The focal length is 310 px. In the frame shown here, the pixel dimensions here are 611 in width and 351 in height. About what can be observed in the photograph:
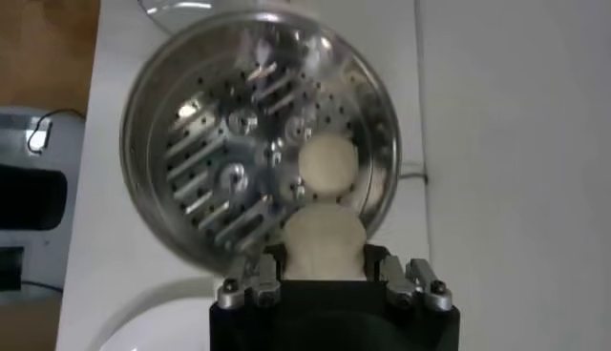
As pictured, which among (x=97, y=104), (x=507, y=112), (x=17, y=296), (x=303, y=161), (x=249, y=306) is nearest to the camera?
(x=249, y=306)

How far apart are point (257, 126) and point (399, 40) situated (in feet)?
1.35

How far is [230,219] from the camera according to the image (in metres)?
0.38

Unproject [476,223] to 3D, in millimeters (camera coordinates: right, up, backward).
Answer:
(254, -71, -470)

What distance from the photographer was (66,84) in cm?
118.8

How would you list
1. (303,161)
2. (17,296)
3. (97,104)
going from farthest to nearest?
(17,296) → (97,104) → (303,161)

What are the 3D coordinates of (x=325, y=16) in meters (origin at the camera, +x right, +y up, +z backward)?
(0.032, 0.315, -0.613)

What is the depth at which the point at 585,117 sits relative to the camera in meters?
0.33

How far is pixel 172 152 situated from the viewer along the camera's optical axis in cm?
37.2

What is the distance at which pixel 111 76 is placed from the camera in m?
0.52

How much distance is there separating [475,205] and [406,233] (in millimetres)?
136

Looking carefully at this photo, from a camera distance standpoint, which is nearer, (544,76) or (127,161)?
(127,161)

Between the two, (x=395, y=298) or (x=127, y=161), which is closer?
(x=395, y=298)

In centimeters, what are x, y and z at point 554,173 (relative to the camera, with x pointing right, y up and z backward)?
(28.5, 0.4, -36.0)

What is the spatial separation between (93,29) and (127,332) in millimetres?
1292

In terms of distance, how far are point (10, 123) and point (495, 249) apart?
1.32 metres

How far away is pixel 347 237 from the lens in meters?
0.22

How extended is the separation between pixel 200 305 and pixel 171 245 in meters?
0.19

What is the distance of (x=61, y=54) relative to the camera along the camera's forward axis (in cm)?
120.5

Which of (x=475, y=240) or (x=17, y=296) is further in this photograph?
(x=17, y=296)

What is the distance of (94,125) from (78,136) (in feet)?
1.93

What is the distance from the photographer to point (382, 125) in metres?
0.37

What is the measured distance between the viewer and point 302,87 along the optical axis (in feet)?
1.38
